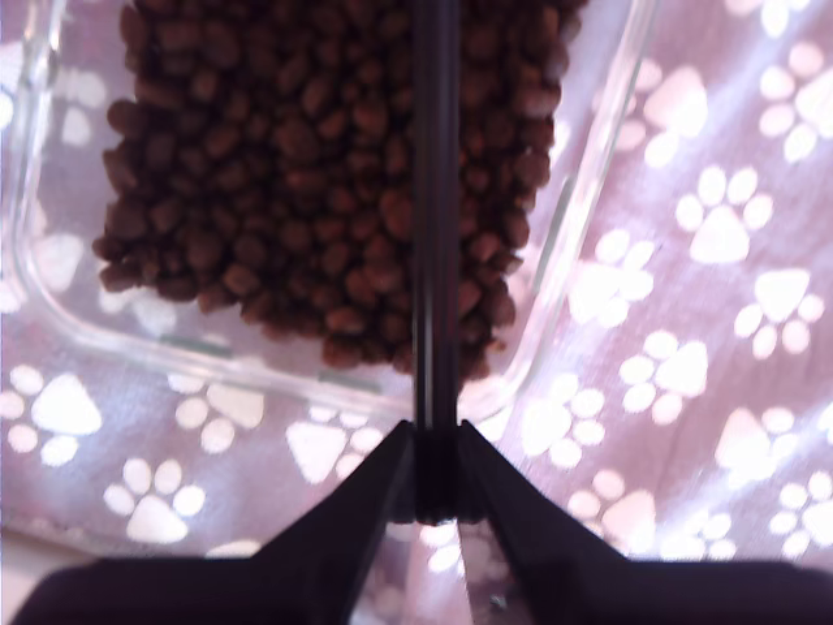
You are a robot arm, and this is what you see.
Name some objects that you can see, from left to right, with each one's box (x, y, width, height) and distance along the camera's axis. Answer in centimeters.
- clear plastic container: [3, 0, 653, 421]; 17.5 cm
- brown kibble piece: [99, 262, 43, 31]; 13.9 cm
- brown kibble piece: [105, 199, 42, 42]; 14.0 cm
- brown kibble piece: [107, 100, 41, 41]; 13.6 cm
- brown kibble piece: [120, 5, 30, 47]; 12.8 cm
- brown kibble piece: [155, 20, 47, 32]; 12.9 cm
- brown kibble piece: [156, 276, 42, 26]; 14.6 cm
- brown kibble piece: [186, 232, 39, 39]; 14.4 cm
- brown kibble piece: [197, 284, 39, 30]; 14.4 cm
- brown kibble piece: [202, 21, 40, 49]; 13.5 cm
- brown kibble piece: [203, 124, 39, 36]; 14.2 cm
- brown kibble piece: [223, 263, 37, 34]; 14.2 cm
- brown kibble piece: [323, 336, 39, 34]; 14.1 cm
- brown kibble piece: [325, 306, 42, 29]; 14.2 cm
- brown kibble piece: [345, 268, 32, 42]; 14.4 cm
- brown kibble piece: [363, 262, 42, 32]; 14.2 cm
- brown kibble piece: [458, 280, 24, 38]; 14.0 cm
- brown kibble piece: [502, 211, 28, 38]; 14.3 cm
- brown kibble piece: [514, 152, 37, 37]; 13.9 cm

